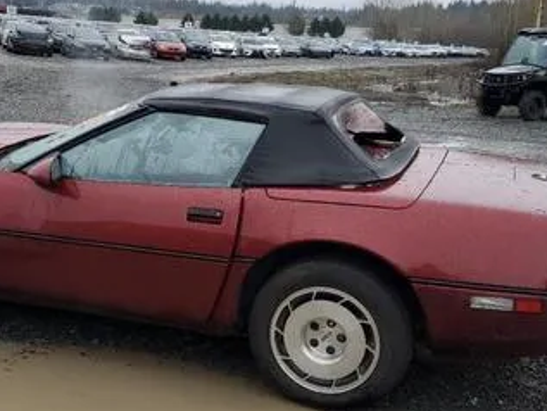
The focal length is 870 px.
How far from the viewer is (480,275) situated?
3851 millimetres

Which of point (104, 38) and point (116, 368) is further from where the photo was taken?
point (104, 38)

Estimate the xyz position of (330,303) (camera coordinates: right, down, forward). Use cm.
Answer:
(26, 44, 397)

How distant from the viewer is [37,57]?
34972 millimetres

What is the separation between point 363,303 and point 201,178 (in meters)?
0.99

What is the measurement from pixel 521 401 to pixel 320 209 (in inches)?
54.7

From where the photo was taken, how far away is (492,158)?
523 centimetres

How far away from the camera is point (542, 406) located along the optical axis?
426 cm

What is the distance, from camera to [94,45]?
39.1 meters

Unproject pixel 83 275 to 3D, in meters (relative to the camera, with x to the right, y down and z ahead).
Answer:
(-0.94, 0.35, 4.28)

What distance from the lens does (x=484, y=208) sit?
401 centimetres

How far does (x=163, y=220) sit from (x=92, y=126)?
72cm

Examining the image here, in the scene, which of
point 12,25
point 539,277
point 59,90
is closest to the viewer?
point 539,277

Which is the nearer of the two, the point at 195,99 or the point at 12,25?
the point at 195,99

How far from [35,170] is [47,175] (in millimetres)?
104

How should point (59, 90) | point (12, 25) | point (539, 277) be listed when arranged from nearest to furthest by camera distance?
point (539, 277)
point (59, 90)
point (12, 25)

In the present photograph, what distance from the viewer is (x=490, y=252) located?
388cm

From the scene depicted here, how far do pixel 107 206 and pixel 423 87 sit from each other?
25.8 metres

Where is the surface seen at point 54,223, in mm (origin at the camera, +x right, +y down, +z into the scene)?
(-1096, 90, 4294)

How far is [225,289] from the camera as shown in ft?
13.5

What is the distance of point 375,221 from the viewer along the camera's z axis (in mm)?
3951

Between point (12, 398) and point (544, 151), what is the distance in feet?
39.0

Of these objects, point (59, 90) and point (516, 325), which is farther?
point (59, 90)
